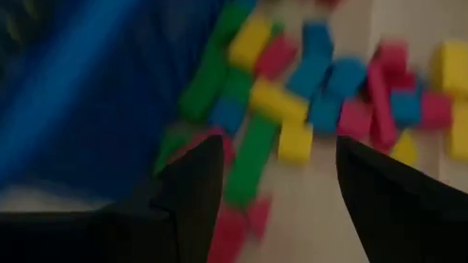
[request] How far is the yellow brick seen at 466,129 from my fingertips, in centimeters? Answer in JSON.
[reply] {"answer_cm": 28.9}
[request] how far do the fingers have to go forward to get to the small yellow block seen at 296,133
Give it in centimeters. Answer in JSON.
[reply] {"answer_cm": 17.0}
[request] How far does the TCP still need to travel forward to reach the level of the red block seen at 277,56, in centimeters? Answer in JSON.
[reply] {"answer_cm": 24.9}
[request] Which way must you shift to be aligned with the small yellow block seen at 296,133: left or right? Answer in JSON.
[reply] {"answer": "right"}
